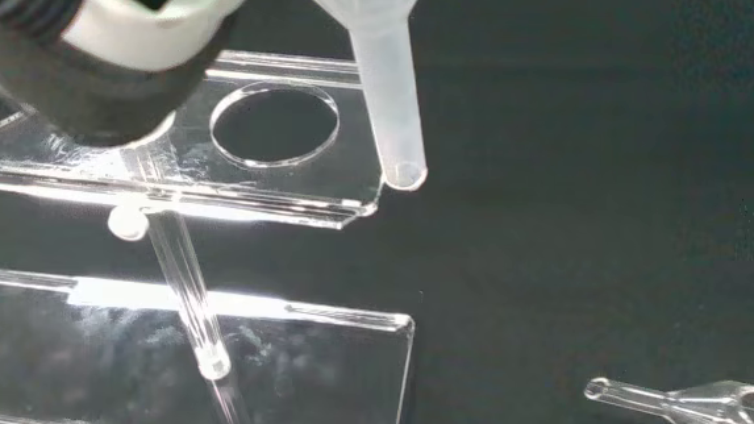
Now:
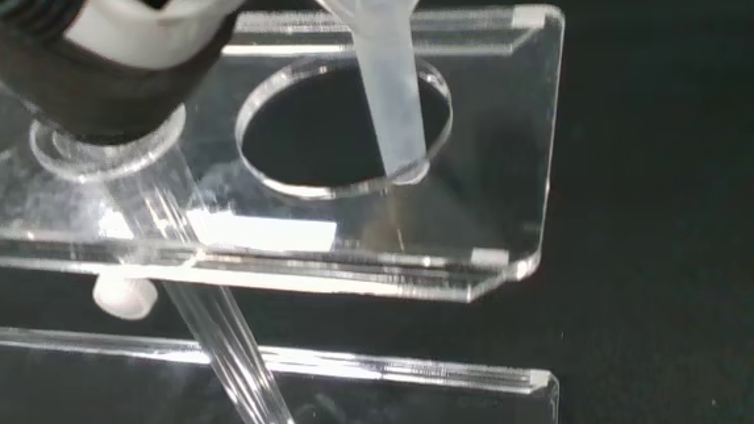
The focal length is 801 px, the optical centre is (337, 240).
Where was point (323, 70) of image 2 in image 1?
[265, 90]
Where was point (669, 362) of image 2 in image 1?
[492, 314]
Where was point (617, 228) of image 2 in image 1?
[469, 220]
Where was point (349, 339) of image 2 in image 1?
[266, 289]
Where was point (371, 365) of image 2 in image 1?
[283, 306]
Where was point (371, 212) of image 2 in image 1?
[288, 176]
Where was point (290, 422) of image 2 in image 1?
[219, 342]
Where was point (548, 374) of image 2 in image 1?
[408, 317]
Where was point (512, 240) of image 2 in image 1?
[363, 195]
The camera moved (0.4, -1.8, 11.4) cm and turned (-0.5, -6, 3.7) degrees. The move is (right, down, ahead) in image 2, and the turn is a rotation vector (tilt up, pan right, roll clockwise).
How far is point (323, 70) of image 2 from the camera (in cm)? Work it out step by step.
Match in image 1: (265, 90)
Lens distortion: small
With the camera's turn undone = (265, 90) rotated by (0.5, 6, -3.7) degrees = (339, 86)
Shift in x = 339 - 323 = 16 px
Pixels from centre = 339 - 337 = 2 px
Depth = (focal length * move right - pixels from centre * move ahead) / shift = (801 * 0.4 - 2 * 11.4) / 16 = (320.4 - 22.8) / 16 = 297.6 / 16 = 18.6 cm
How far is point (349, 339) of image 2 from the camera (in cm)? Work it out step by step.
Match in image 1: (266, 289)
Lens distortion: small
With the camera's turn undone = (266, 289) rotated by (0.5, 6, -3.7) degrees = (353, 284)
Shift in y = 284 - 339 = -55 px
Pixels from centre = 284 - 240 = 44 px
Depth = (focal length * move down - pixels from centre * move ahead) / shift = (801 * (-1.8) - 44 * 11.4) / (-55) = (-1441.8 - 501.6) / (-55) = -1943.4 / (-55) = 35.3 cm
